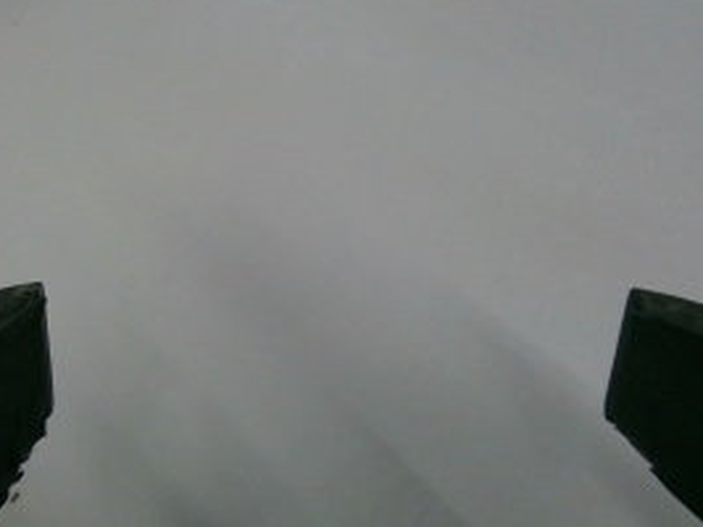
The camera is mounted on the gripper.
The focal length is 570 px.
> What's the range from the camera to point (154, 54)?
The depth is 21.1 cm.
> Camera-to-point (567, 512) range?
Looks like 12.7 cm.
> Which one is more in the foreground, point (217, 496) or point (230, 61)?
Pretty sure it's point (217, 496).
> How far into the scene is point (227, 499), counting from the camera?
11.9 cm from the camera.
